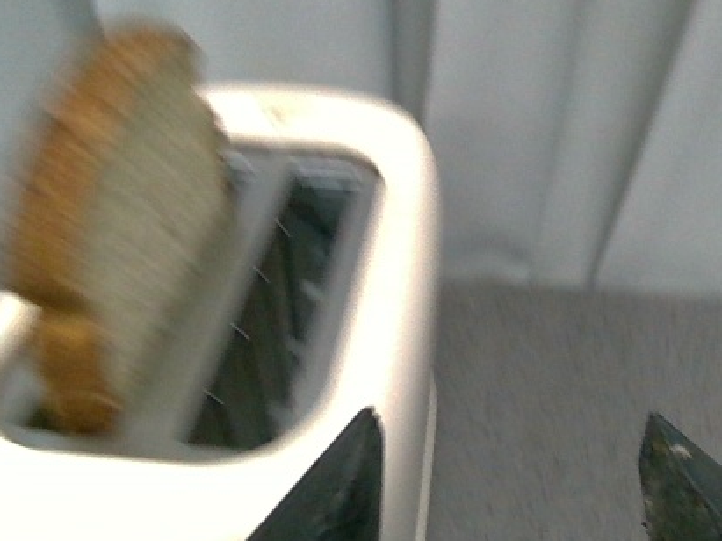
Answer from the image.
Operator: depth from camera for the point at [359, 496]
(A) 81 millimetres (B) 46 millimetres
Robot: A
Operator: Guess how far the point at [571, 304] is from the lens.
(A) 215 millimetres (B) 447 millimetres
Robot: B
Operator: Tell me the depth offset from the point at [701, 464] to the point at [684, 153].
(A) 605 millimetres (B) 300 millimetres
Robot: B
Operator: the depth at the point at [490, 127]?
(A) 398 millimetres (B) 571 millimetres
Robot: A
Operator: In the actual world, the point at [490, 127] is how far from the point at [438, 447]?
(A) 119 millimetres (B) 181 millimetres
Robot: B
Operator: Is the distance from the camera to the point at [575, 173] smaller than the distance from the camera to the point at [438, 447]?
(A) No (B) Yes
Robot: A
